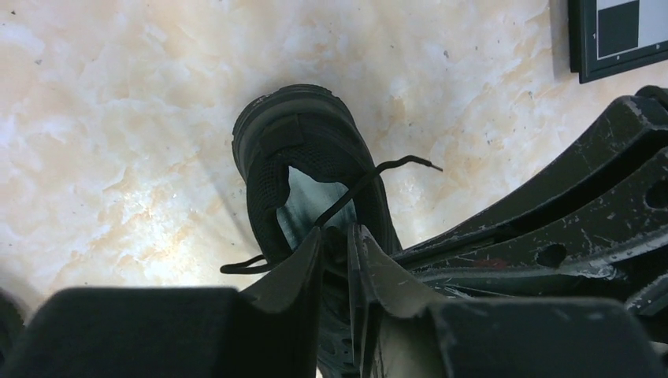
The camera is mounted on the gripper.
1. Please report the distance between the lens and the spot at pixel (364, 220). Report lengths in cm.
The camera is 19.2 cm from the spot at pixel (364, 220).
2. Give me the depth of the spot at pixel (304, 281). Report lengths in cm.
8.4 cm from the camera.
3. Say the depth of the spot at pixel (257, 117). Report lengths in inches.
About 8.0 in.
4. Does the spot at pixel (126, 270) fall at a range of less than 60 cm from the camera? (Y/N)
Y
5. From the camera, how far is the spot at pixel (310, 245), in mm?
I'd say 115 mm.
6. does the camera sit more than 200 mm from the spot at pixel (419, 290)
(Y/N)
N
